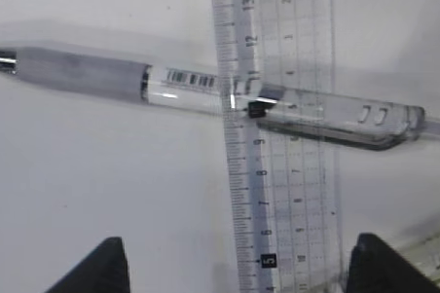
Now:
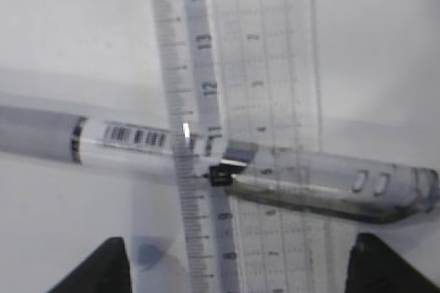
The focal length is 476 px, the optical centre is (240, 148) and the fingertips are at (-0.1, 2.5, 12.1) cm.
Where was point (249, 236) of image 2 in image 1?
[276, 157]
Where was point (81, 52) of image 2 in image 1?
[148, 12]
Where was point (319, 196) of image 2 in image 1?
[332, 126]
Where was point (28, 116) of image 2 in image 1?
[106, 63]
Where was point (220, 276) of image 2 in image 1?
[253, 189]
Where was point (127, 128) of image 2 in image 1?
[183, 72]
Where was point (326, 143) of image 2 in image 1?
[338, 86]
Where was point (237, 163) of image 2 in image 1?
[269, 100]
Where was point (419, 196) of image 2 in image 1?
[409, 126]
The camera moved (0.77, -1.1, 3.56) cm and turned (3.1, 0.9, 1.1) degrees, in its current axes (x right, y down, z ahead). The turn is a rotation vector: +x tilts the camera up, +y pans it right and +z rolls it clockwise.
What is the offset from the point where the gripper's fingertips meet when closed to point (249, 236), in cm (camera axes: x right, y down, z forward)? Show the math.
In image 1: (276, 157)
Lens distortion: small
Corrected for the turn = (276, 157) rotated by (-3.1, -0.9, -1.1) degrees = (269, 182)
Disparity in y = 182 - 236 = -54 px
Pixels from centre = 182 - 148 = 34 px
Depth = (focal length * move down - pixels from centre * move ahead) / disparity = (476 * (-1.1) - 34 * 3.56) / (-54) = (-523.6 - 121.04) / (-54) = -644.64 / (-54) = 11.9 cm
Right of the camera = (x - centre x) * depth / focal length = (249 - 240) * 11.9 / 476 = 0.2 cm
Down from the camera = (y - centre y) * depth / focal length = (236 - 148) * 11.9 / 476 = 2.2 cm
Offset = (right, down, depth) - fingertips = (0.2, 2.2, 11.9) - (-0.1, 2.5, 12.1) = (0.3, -0.3, -0.2) cm
Between the fingers? yes
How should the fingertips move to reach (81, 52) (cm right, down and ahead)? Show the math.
In image 1: (148, 12)
Lens distortion: small
Corrected for the turn = (148, 12) rotated by (-3.1, -0.9, -1.1) degrees = (139, 41)
Disparity in x = 139 - 81 = 58 px
Pixels from centre = 139 - 240 = -101 px
Depth = (focal length * move right - pixels from centre * move ahead) / disparity = (476 * 0.77 - (-101) * 3.56) / 58 = (366.52 - (-359.56)) / 58 = 726.08 / 58 = 12.5 cm
Right of the camera = (x - centre x) * depth / focal length = (81 - 240) * 12.5 / 476 = -4.2 cm
Down from the camera = (y - centre y) * depth / focal length = (52 - 148) * 12.5 / 476 = -2.5 cm
Offset = (right, down, depth) - fingertips = (-4.2, -2.5, 12.5) - (-0.1, 2.5, 12.1) = (-4.1, -5.0, 0.4) cm
Between the fingers? no
